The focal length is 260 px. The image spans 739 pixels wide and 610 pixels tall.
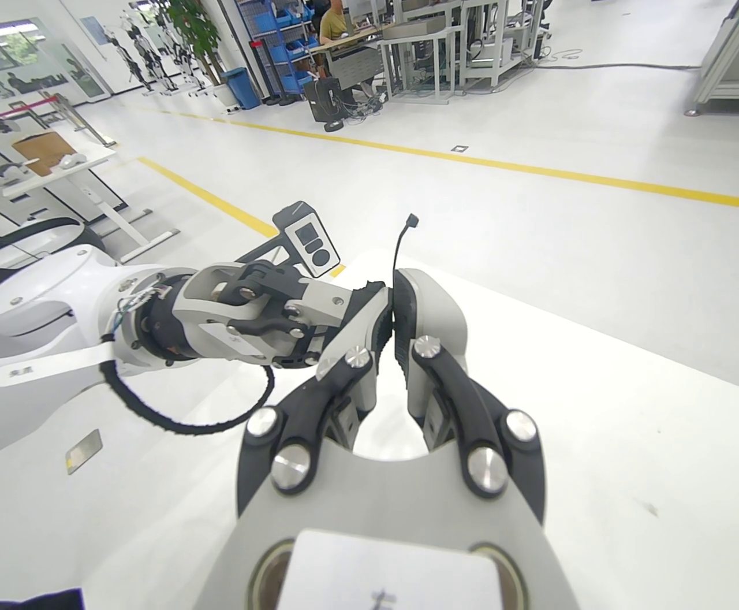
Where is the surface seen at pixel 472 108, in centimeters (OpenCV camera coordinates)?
(90.7, -197.8, 287.7)

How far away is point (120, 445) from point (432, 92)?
432.5cm

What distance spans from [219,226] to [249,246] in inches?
20.72

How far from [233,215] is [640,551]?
274.2 centimetres

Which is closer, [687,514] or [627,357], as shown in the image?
[687,514]

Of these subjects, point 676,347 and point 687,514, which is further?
point 676,347

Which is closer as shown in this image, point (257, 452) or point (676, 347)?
point (257, 452)

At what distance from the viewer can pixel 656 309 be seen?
107.2cm

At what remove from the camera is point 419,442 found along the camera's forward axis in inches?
12.58

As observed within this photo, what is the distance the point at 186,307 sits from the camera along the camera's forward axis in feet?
0.457

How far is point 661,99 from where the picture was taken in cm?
223.3

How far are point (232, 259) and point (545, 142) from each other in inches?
103.39

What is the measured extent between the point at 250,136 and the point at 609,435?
4.642 m

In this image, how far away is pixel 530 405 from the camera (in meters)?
0.330

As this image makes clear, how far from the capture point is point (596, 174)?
172.3 cm

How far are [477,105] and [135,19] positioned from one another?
6504 mm

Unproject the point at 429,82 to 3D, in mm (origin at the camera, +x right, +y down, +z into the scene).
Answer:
(518, -2807, 3550)

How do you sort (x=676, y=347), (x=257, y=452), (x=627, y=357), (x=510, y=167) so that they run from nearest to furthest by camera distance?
(x=257, y=452) < (x=627, y=357) < (x=676, y=347) < (x=510, y=167)

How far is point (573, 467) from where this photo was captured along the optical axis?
28.4 centimetres

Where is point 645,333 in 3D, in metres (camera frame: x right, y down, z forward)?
(1.008, 0.190, 1.023)

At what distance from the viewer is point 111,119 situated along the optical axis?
4877 millimetres

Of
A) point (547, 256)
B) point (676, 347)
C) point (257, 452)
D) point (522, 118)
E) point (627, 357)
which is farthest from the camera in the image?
point (522, 118)

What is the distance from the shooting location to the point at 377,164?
2.424m
